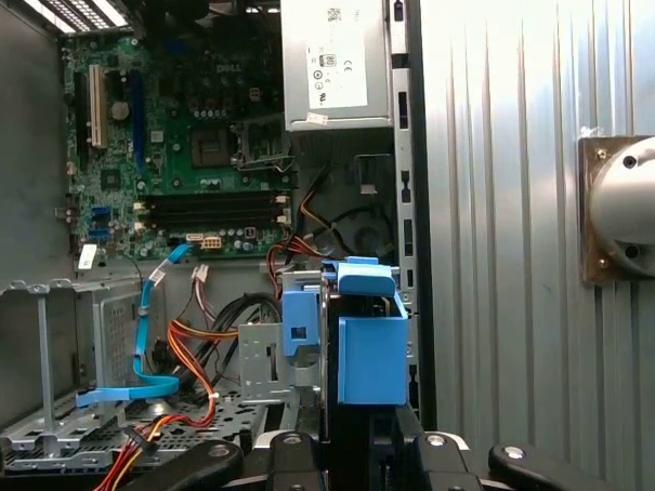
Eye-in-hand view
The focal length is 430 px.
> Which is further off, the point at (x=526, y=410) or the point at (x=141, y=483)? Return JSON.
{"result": "point at (x=526, y=410)"}
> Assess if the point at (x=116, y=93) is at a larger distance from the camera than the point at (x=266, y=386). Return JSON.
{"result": true}
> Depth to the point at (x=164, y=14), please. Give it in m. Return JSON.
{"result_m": 0.374}
